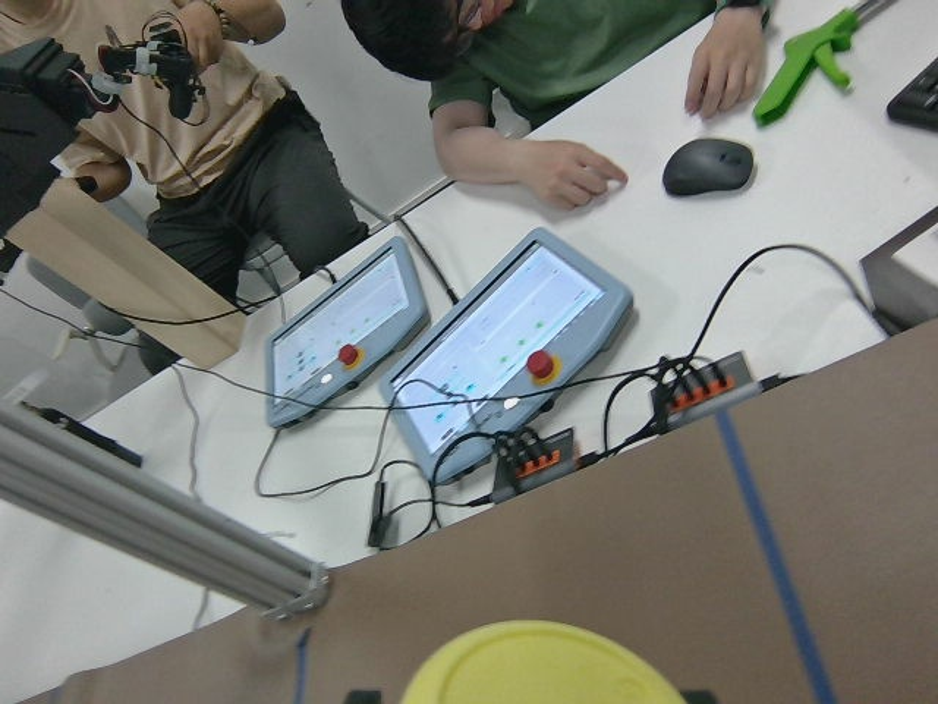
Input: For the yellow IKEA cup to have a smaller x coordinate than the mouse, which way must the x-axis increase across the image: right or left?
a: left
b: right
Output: b
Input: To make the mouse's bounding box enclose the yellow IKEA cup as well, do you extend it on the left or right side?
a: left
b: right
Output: a
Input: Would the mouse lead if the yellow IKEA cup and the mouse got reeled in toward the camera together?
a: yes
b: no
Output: b
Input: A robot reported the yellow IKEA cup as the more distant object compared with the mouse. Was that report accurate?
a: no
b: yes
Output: a
